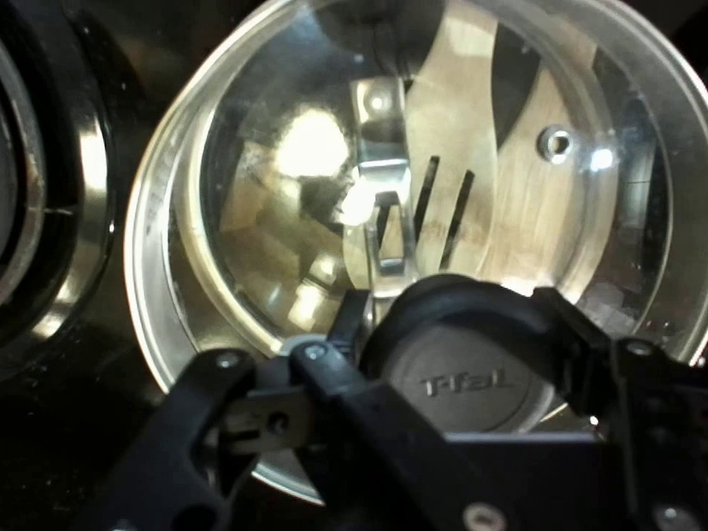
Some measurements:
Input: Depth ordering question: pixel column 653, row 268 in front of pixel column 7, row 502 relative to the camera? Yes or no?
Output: Yes.
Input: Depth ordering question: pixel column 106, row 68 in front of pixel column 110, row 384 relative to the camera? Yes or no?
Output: Yes.
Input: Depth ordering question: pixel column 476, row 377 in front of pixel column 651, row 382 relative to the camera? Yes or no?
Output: No.
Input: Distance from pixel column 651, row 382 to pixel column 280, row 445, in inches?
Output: Approximately 3.0 inches.
